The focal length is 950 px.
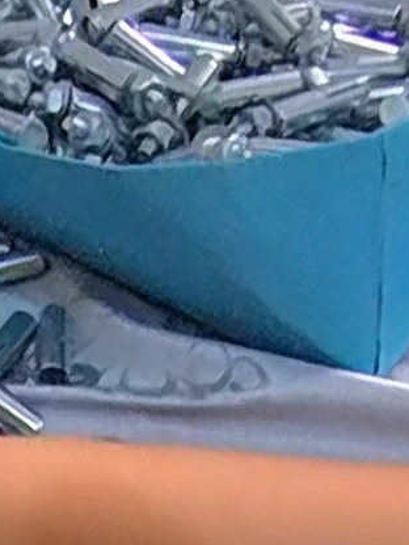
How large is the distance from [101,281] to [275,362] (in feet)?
0.28

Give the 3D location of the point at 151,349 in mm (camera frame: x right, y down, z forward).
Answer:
(-19, 28, 343)

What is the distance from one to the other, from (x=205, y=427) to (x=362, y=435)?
5.3 centimetres

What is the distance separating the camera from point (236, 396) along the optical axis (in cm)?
32.2

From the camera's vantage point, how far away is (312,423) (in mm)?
323

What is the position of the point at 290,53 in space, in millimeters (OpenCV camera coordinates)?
(32, -82, 378)

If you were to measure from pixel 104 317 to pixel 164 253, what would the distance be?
3.4cm

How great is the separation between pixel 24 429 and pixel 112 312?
70mm

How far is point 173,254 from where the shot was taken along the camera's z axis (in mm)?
366

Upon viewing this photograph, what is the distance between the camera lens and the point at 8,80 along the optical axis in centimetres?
35.0

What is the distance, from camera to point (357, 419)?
0.33 metres

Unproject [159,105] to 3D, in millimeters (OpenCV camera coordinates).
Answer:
(-16, -56, 333)

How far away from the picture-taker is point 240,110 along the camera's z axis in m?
0.35

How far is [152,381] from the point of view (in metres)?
0.33

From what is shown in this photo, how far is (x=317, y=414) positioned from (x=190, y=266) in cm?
7.9

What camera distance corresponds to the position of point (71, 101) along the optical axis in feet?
1.09

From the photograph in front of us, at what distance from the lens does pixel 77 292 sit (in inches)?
14.79
